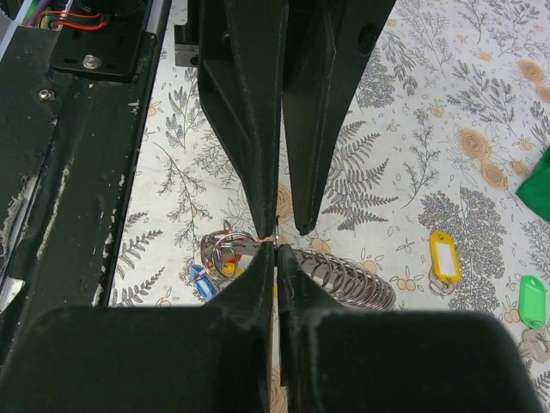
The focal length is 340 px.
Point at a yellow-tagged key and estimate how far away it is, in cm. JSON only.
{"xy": [442, 245], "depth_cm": 29.2}
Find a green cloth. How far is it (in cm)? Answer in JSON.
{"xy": [534, 191], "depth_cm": 33.4}
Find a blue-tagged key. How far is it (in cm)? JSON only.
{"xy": [203, 284], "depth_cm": 24.0}
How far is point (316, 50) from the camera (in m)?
0.124
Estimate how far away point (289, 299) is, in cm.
8.6
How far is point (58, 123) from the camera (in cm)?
27.7
